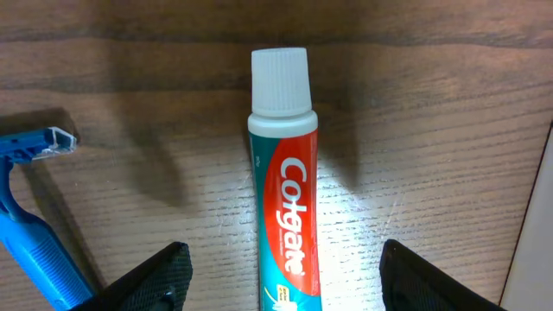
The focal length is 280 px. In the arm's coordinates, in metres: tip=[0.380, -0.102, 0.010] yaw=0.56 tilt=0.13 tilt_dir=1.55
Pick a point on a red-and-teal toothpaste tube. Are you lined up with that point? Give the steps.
Red-and-teal toothpaste tube: pixel (287, 215)
Going straight down, the gripper lands at: (275, 250)
Gap right in the image ≈ 0.004 m
Gap up in the image ≈ 0.015 m
Image right, in the arm's axes = (cos(yaw), sin(yaw)) = (cos(0.56), sin(0.56)) = (0.847, 0.531)
Image up, in the arm's axes = (-sin(yaw), cos(yaw)) = (-0.531, 0.847)
Move = gap right * image right + gap up * image up = 0.004 * (0.847, 0.531) + 0.015 * (-0.531, 0.847) = (-0.005, 0.015) m
Goal = tip + move = (0.380, -0.102) + (-0.005, 0.015) = (0.375, -0.087) m
Distance to move = sqrt((-0.005)^2 + 0.015^2) = 0.016 m
Lined up (within 0.02 m)? 0.016 < 0.02, so yes
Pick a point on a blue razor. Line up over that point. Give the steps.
Blue razor: pixel (35, 225)
Going straight down, the gripper lands at: (275, 250)
Gap right in the image ≈ -0.082 m
Gap up in the image ≈ 0.009 m
Image right, in the arm's axes = (cos(yaw), sin(yaw)) = (cos(0.56), sin(0.56)) = (0.847, 0.531)
Image up, in the arm's axes = (-sin(yaw), cos(yaw)) = (-0.531, 0.847)
Move = gap right * image right + gap up * image up = -0.082 * (0.847, 0.531) + 0.009 * (-0.531, 0.847) = (-0.074, -0.036) m
Goal = tip + move = (0.380, -0.102) + (-0.074, -0.036) = (0.306, -0.138) m
Distance to move = sqrt((-0.074)^2 + (-0.036)^2) = 0.082 m
Lined up before the move (within 0.02 m)? 0.082 >= 0.02, so no
